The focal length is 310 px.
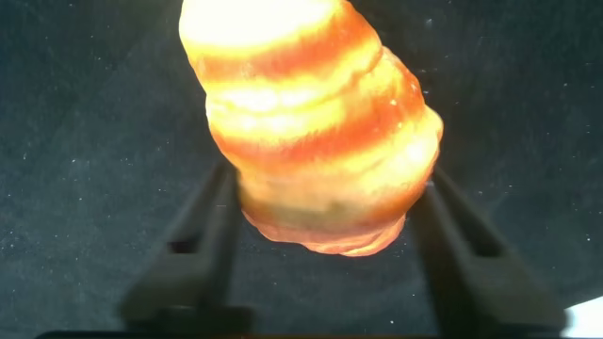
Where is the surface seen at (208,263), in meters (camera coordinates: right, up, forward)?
(-0.022, -0.022, 0.073)

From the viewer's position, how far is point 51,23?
9.1 centimetres

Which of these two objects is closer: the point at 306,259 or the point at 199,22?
the point at 199,22

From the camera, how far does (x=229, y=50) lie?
74mm

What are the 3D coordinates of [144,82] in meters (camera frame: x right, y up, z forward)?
(-0.054, 0.031, 0.105)

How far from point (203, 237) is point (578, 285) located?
303mm

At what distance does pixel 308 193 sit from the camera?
3.51 inches

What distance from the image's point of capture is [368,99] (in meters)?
0.08

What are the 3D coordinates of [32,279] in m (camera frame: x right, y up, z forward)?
(-0.143, -0.057, 0.162)

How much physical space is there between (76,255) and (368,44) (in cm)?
16.9

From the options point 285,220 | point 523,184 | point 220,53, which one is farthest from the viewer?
point 523,184

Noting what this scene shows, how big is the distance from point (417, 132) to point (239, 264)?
125 millimetres

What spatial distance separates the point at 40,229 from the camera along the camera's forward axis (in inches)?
5.54

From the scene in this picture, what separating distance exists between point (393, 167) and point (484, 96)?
71 mm

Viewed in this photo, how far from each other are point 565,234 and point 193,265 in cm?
23.4

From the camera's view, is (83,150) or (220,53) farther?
(83,150)

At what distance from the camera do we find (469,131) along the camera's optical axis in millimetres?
136

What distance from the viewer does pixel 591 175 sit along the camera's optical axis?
16.4cm

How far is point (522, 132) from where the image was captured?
5.52 inches

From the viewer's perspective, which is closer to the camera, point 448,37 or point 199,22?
point 199,22

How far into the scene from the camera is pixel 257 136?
0.08m

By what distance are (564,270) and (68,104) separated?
317 mm

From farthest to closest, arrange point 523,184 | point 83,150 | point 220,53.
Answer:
1. point 523,184
2. point 83,150
3. point 220,53
